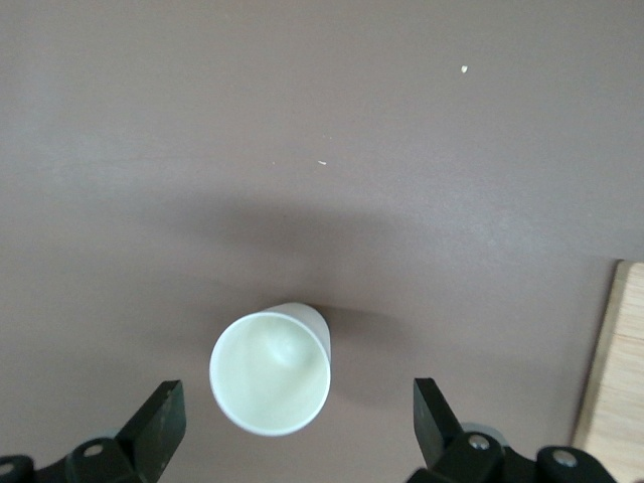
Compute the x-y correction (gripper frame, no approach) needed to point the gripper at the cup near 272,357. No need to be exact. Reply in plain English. To center the cup near 272,357 on the tool axis, the gripper moves 3 centimeters to the left and 5 centimeters down.
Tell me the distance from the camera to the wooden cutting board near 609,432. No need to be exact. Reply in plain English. Estimated at 27 centimeters.
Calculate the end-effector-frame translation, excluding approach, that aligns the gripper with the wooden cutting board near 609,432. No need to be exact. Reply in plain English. Jog 21 centimeters to the right and 9 centimeters down.
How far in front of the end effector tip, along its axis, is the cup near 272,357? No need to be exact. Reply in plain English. Approx. 14 centimeters.
